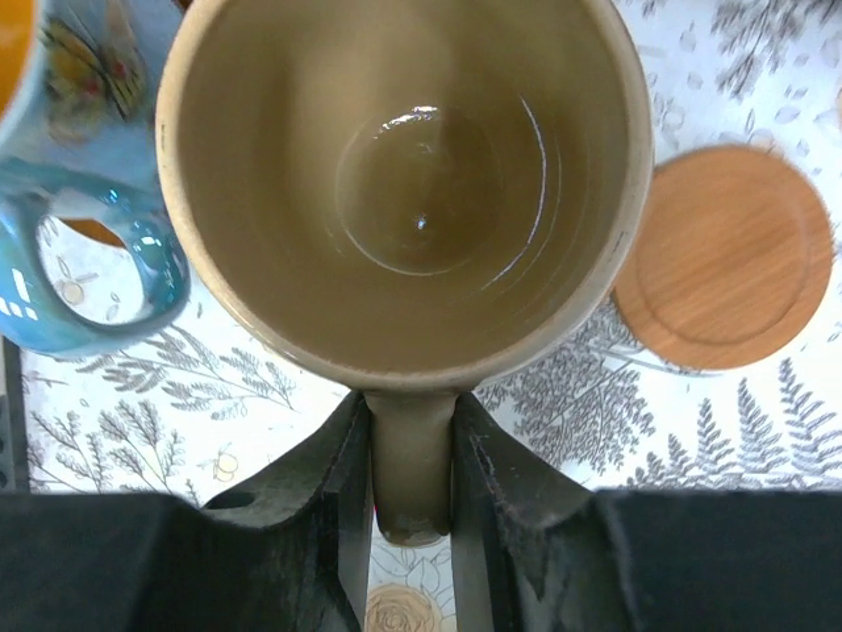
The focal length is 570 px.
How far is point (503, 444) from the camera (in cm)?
9.8
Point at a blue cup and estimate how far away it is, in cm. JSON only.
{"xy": [62, 161], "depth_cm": 13.3}
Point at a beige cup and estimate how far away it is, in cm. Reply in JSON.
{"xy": [407, 138], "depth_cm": 15.6}
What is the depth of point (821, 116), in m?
0.23
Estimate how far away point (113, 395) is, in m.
0.25
